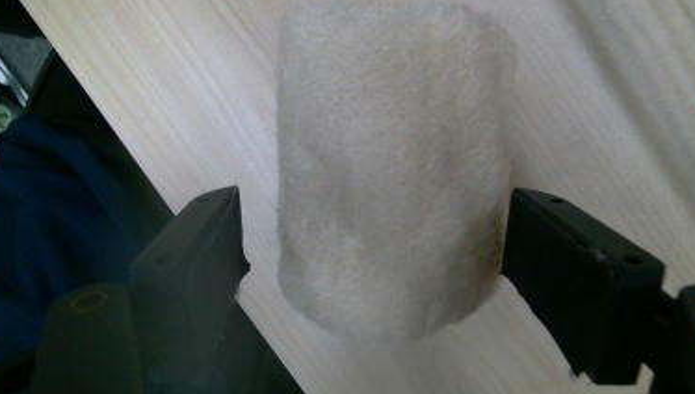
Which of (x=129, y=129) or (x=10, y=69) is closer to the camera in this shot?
(x=129, y=129)

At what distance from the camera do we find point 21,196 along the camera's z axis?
26.6cm

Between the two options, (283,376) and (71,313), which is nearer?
(71,313)

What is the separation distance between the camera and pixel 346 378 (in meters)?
0.186

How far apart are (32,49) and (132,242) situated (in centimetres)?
113.6

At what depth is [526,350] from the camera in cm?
15.4

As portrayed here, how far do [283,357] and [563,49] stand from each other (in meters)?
0.172

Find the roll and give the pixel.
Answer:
(394, 162)

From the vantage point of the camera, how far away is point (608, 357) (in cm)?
7.0

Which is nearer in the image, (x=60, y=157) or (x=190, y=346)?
(x=190, y=346)

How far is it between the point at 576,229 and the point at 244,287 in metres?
0.150

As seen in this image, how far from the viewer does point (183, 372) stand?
7.1 centimetres

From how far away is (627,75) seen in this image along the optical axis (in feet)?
0.391

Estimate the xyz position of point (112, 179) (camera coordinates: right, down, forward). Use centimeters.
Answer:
(-16.0, -1.2, 26.9)

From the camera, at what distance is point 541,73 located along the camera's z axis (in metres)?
0.126

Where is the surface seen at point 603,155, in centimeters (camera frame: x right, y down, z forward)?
(8.0, -1.3, 12.7)

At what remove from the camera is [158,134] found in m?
0.181
